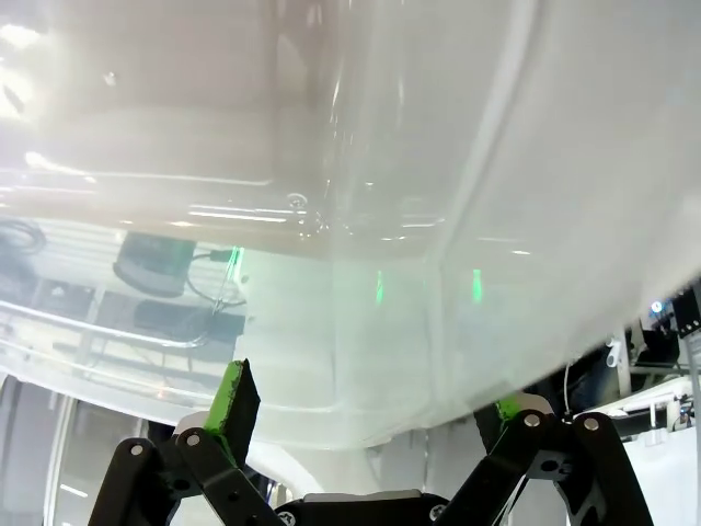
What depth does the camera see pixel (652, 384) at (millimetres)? ~1028 millimetres.
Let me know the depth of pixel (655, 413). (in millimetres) ~922 millimetres.
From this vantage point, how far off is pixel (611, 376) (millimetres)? ~1157 millimetres.
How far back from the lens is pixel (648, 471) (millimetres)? ~846 millimetres.
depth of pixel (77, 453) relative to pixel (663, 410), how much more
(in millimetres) ~1215 millimetres.
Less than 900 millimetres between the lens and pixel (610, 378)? No.
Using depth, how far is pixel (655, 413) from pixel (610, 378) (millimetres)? ~248 millimetres.
